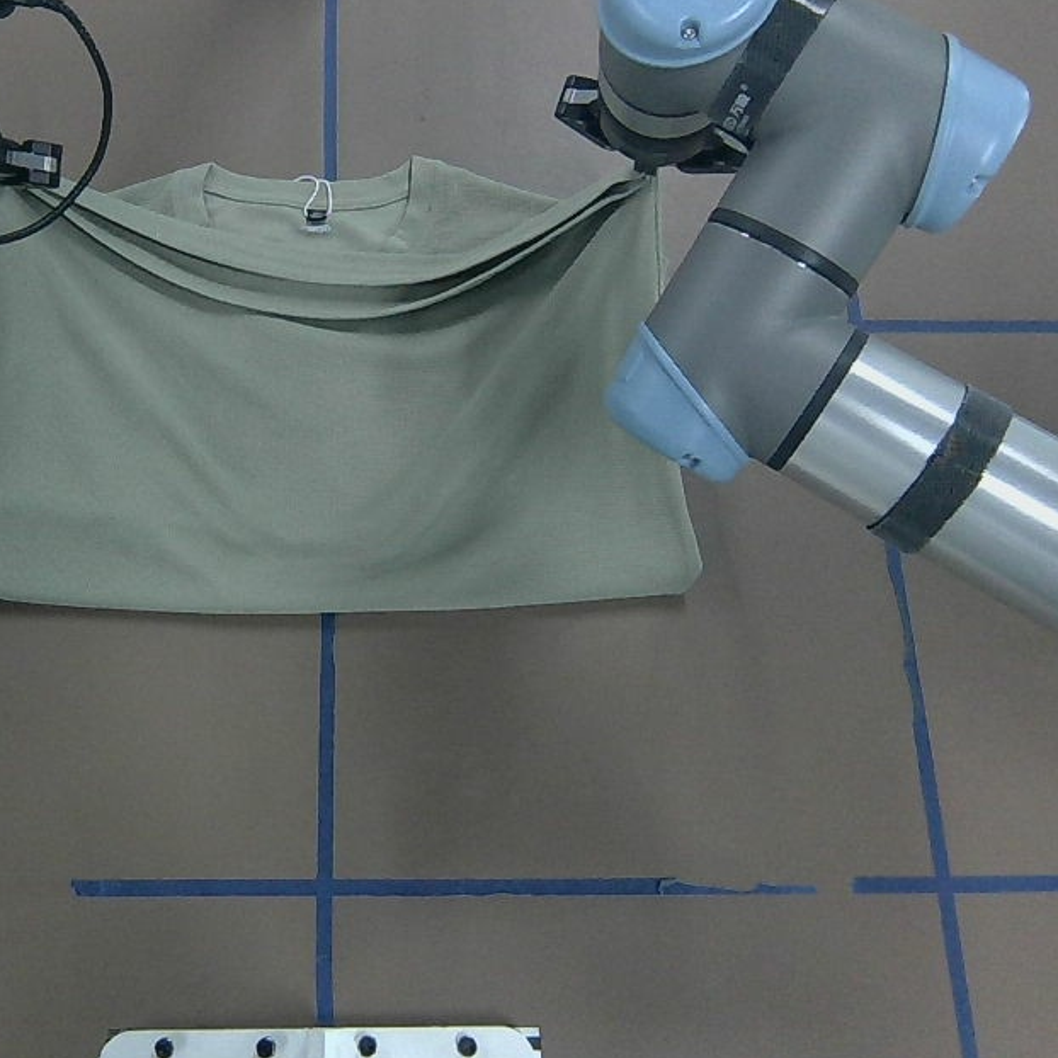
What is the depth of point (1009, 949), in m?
0.75
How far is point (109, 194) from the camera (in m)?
0.93
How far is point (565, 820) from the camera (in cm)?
77.2
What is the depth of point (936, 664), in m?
0.81
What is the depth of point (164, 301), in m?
0.88
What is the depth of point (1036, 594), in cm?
51.1
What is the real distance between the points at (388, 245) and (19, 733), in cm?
44.3
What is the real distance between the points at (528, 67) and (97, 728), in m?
0.62
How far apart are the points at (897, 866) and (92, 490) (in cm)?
58.4
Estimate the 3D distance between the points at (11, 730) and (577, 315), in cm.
49.5
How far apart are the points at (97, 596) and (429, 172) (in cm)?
41.5
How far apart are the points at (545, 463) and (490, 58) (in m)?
0.37
